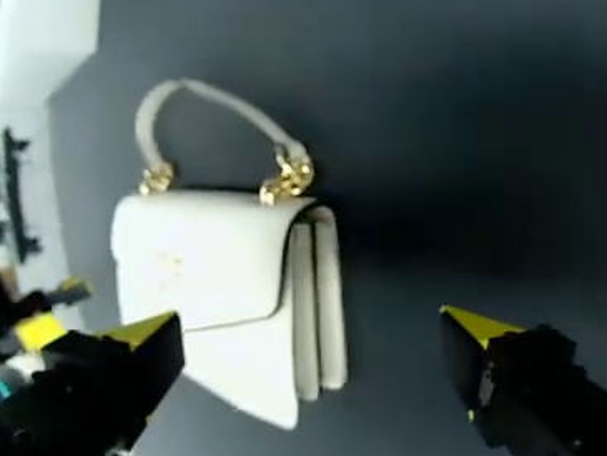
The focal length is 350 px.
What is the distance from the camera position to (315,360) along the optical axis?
0.197 m

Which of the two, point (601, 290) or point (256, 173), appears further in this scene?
point (256, 173)

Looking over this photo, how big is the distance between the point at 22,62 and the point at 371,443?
0.597 metres

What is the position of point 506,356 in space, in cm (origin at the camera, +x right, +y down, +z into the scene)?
(5.1, 3.5, 7.6)

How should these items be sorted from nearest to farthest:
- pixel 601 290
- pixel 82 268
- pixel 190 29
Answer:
pixel 601 290 < pixel 190 29 < pixel 82 268

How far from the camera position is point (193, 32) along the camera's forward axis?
0.256 metres

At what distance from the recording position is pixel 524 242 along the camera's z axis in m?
0.148

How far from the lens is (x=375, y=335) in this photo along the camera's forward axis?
0.208 meters

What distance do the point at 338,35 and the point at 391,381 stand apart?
0.706 feet

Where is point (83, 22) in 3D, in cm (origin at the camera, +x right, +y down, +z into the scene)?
(-31.1, -27.3, 35.9)

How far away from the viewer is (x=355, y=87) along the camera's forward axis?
18.5cm

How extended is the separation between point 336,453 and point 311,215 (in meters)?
0.206

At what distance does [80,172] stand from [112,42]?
210mm

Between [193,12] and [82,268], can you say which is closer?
[193,12]

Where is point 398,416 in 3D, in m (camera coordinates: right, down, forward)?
(0.062, 0.129, 0.209)

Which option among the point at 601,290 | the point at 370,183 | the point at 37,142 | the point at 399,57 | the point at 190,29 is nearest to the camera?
the point at 601,290

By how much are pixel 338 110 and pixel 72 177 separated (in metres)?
0.502

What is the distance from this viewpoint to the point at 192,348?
231 millimetres

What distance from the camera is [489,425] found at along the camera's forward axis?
0.078 metres

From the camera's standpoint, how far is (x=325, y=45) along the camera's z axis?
19.0 cm

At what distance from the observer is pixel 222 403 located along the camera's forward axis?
33.3 cm

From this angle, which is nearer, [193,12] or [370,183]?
[370,183]

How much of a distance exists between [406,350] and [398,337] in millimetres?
10
